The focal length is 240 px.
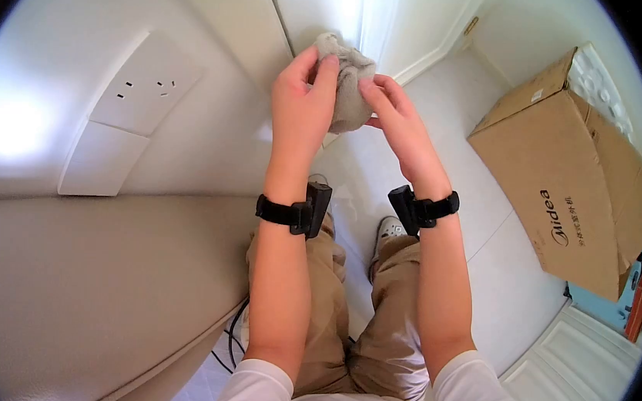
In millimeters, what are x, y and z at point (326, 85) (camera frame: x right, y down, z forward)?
(6, -117, 219)

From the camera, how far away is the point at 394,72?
2.062ft

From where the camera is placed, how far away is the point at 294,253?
270mm

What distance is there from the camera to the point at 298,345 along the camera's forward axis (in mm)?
271

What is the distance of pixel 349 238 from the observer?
97.8cm

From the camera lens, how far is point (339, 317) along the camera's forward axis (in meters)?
0.40

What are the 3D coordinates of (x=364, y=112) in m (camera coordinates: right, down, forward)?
(0.054, -0.109, 0.276)

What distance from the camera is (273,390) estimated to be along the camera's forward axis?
0.21m

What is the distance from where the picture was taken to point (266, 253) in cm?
26.2

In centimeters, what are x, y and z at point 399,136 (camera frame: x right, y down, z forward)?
(8.9, -7.3, 25.2)

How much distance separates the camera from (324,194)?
0.31 metres

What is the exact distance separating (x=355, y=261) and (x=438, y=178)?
652mm

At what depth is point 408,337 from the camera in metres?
0.33

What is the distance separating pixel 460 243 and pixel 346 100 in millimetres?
230

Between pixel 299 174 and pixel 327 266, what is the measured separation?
0.551 ft
